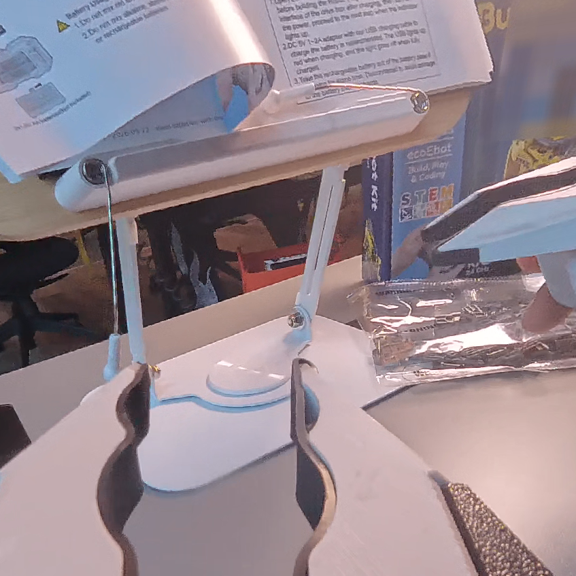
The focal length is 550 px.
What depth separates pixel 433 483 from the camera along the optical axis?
9.3 centimetres

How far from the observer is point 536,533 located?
9.27 inches

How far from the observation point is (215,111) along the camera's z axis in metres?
0.296

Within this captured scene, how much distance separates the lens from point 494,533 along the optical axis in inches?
3.22

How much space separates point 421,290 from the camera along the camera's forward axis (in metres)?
0.486

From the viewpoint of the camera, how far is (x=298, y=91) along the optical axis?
0.314 meters

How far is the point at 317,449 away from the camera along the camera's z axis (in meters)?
0.101
